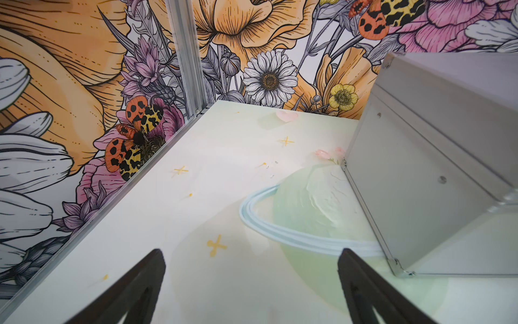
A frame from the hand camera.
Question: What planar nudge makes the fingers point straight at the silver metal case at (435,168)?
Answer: Right by 15.3 cm, then up by 1.1 cm.

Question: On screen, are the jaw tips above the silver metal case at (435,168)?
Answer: No.

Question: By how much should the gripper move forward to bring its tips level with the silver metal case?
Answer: 7.0 cm.

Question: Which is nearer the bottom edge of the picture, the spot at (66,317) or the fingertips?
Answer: The spot at (66,317).

